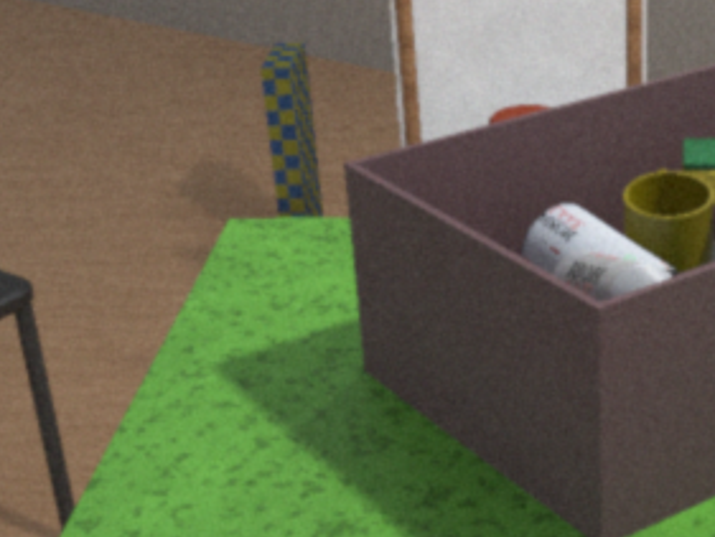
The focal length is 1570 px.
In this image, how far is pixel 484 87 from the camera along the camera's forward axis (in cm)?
263.2

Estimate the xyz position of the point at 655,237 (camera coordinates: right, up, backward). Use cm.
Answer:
(22.4, 2.4, -117.3)

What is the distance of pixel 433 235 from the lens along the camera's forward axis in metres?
1.057

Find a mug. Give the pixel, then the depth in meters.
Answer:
[670, 235], 1.168 meters

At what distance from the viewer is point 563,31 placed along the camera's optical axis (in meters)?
2.603

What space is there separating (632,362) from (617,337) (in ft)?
0.079

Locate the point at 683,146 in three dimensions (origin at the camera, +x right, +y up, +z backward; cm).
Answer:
(27.1, 10.3, -129.8)

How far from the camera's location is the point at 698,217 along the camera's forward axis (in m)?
1.164

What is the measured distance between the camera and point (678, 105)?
1.281 m

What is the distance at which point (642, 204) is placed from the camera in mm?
1224

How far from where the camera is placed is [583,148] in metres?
1.246

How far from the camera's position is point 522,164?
1220 millimetres

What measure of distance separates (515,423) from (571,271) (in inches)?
4.56
